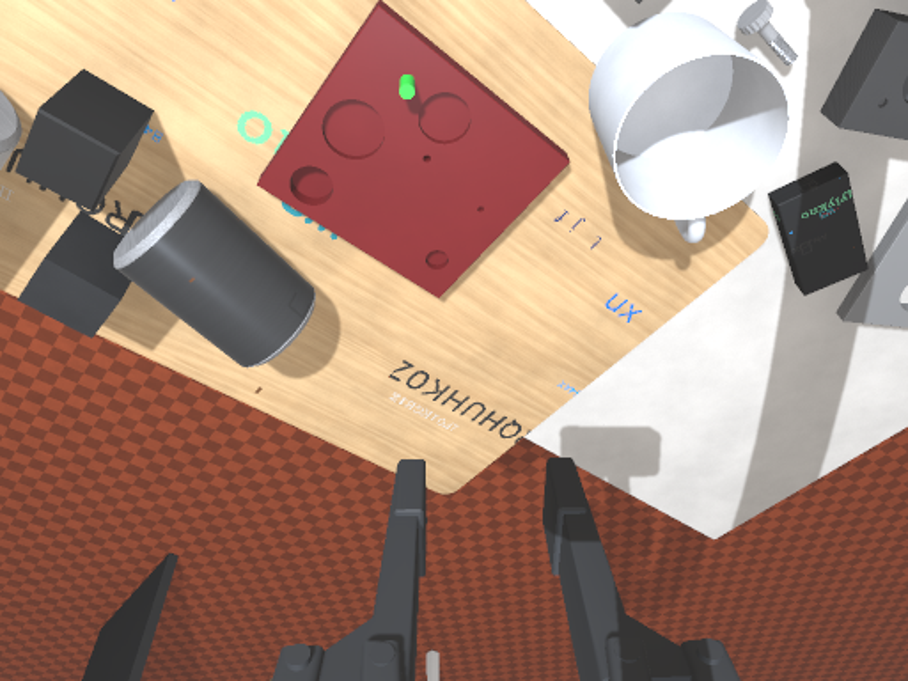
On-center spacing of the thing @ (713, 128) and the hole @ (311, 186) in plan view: 22.5 centimetres
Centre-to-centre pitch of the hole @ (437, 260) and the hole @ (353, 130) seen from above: 10.6 centimetres
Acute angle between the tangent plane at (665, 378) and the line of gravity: 90°
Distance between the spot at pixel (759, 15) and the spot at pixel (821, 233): 16.5 centimetres
